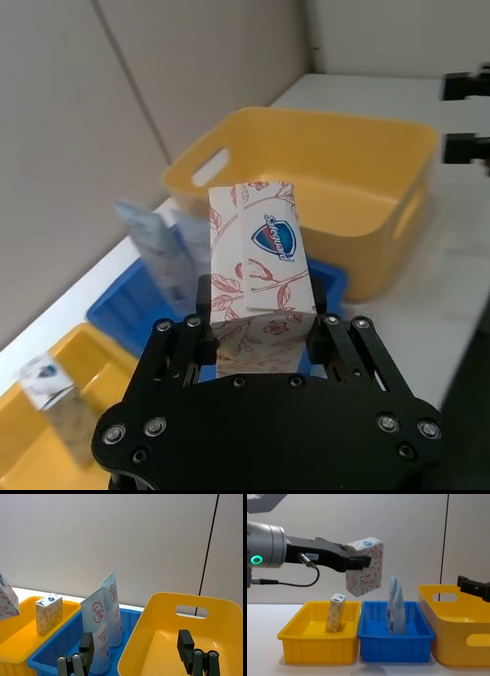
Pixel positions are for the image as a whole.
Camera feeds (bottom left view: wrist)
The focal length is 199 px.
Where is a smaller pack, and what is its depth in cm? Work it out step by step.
Position in the image: (48, 613)
Edge pixels: (35, 614), (62, 614)
Size in pixels = 62 − 35 = 27 px
Real size ≈ 6.5 cm
Distance = focal length × real size / size in pixels = 199 × 6.5 / 27 = 47.9 cm
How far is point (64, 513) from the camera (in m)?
0.556
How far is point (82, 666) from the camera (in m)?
0.151
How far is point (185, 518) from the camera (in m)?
0.460
